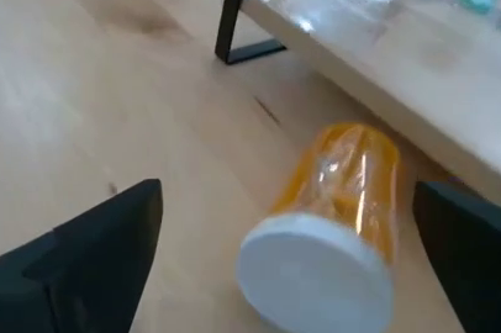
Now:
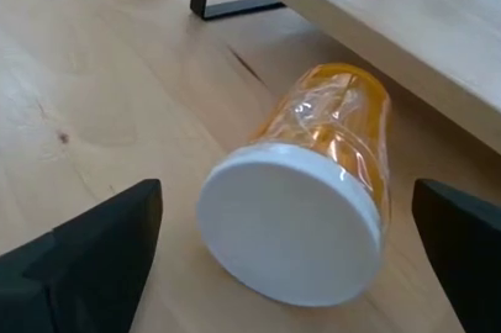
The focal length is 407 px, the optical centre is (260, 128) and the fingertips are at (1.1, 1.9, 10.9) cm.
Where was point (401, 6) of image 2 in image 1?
[403, 57]
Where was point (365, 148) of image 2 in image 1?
[379, 211]
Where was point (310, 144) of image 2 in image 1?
[331, 214]
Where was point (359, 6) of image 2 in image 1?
[363, 61]
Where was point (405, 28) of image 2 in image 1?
[408, 82]
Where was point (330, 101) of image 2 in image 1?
[347, 166]
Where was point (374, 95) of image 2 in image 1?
[386, 154]
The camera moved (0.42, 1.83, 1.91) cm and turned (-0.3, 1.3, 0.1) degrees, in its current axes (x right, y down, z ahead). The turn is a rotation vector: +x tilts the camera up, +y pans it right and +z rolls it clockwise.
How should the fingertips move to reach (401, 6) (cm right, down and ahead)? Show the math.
Same point in image 1: (403, 57)
Lens distortion: small
Corrected for the turn = (403, 57) rotated by (0.3, -1.3, -0.1) degrees = (393, 55)
Shift in y = 55 - 6 = 49 px
Pixels from centre = 55 - 128 = -73 px
Depth = (focal length * move down - pixels from centre * move ahead) / shift = (407 * 1.83 - (-73) * 1.91) / 49 = (744.81 - (-139.43)) / 49 = 884.24 / 49 = 18.0 cm
Right of the camera = (x - centre x) * depth / focal length = (401 - 260) * 18.0 / 407 = 6.2 cm
Down from the camera = (y - centre y) * depth / focal length = (6 - 128) * 18.0 / 407 = -5.4 cm
From the fingertips = (right, down, depth) - fingertips = (6.2, -5.4, 18.0) - (1.1, 1.9, 10.9) = (5.1, -7.3, 7.1) cm
Between the fingers? no
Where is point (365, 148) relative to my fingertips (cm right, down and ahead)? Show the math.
Same point in image 1: (379, 211)
Lens distortion: small
Corrected for the turn = (379, 211) rotated by (0.3, -1.3, -0.1) degrees = (369, 208)
Shift in y = 208 - 148 = 60 px
Pixels from centre = 208 - 128 = 80 px
Depth = (focal length * move down - pixels from centre * move ahead) / shift = (407 * 1.83 - 80 * 1.91) / 60 = (744.81 - 152.8) / 60 = 592.01 / 60 = 9.9 cm
Right of the camera = (x - centre x) * depth / focal length = (365 - 260) * 9.9 / 407 = 2.6 cm
Down from the camera = (y - centre y) * depth / focal length = (148 - 128) * 9.9 / 407 = 0.5 cm
From the fingertips = (right, down, depth) - fingertips = (2.6, 0.5, 9.9) - (1.1, 1.9, 10.9) = (1.5, -1.4, -1.0) cm
Between the fingers? maybe
